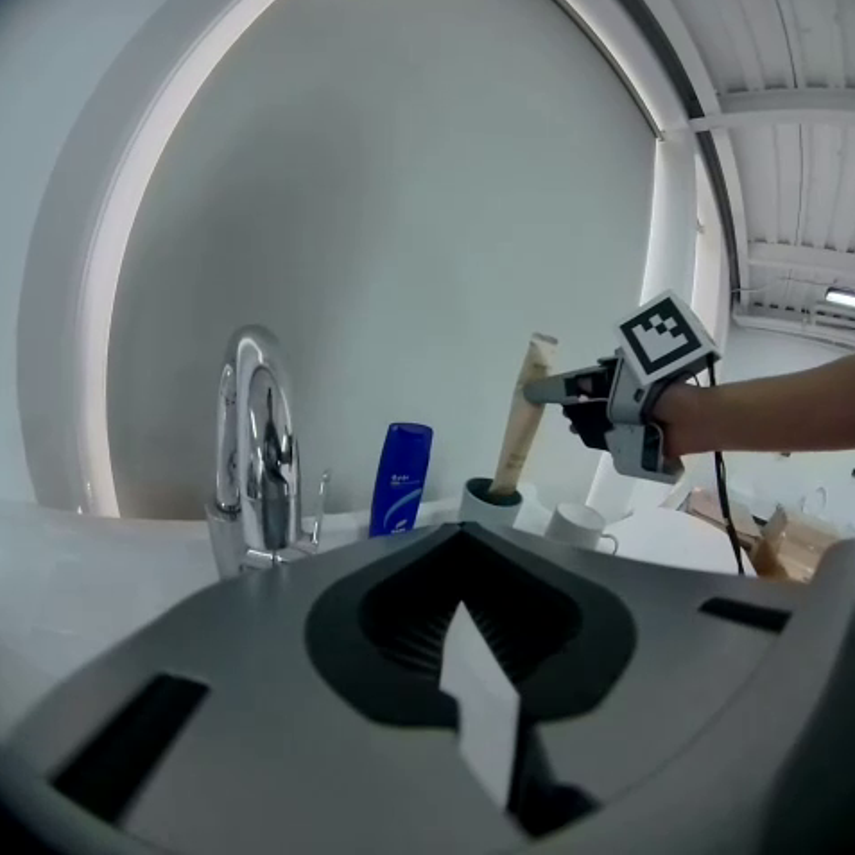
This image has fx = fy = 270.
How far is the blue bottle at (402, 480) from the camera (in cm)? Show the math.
Actual size ≈ 4.9 cm
Edge pixels: (377, 476), (423, 485)
Apparent size = sqrt((423 - 377)^2 + (485 - 476)^2) = 47 px
Distance = focal length * actual size / apparent size = 270 * 4.9 / 47 = 28.1 cm
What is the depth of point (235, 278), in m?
0.285
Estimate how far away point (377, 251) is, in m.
0.387
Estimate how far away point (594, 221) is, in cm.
68.4
